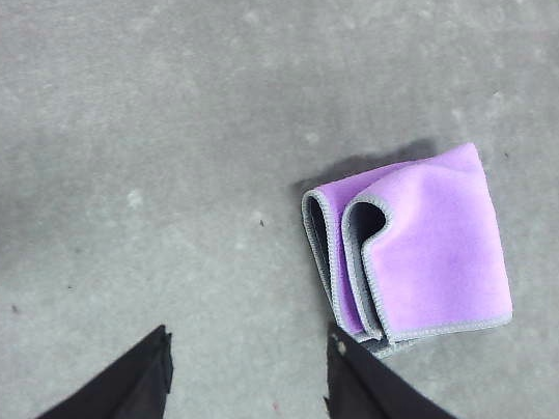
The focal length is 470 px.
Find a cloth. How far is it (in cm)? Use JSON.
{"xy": [403, 233], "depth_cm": 32.3}
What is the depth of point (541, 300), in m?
0.376
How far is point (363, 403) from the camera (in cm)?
9.3
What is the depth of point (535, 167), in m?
0.389
